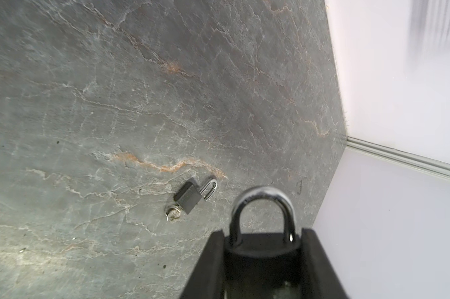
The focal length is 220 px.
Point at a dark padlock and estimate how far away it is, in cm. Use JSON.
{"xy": [261, 256], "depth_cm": 7.8}
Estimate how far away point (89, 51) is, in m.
0.19
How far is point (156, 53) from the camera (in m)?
0.23
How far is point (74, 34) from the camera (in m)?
0.18
